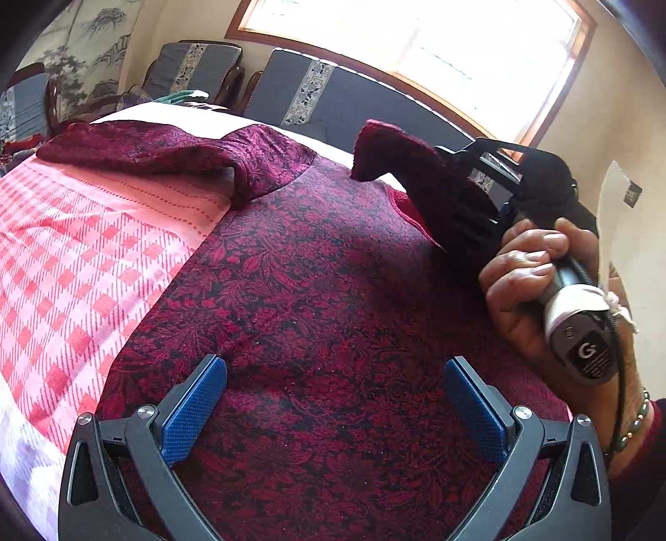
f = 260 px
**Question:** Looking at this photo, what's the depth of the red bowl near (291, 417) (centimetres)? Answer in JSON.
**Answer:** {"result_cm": null}

**Question:** From where this photo was taken, how far away is the spot at (507, 103) (centimetres)? Answer in JSON.
**Answer:** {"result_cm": 112.5}

**Question:** Point to a dark sofa. Answer in JSON.
**Answer:** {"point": [333, 104]}

**Question:** depth check: the spot at (297, 370) beyond the spot at (176, 96)? Answer in JSON.
**Answer:** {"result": false}

**Question:** Find the sweater. Give the pixel, then the depth in centimetres. Answer in JSON.
**Answer:** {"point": [333, 291], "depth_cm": 17.8}

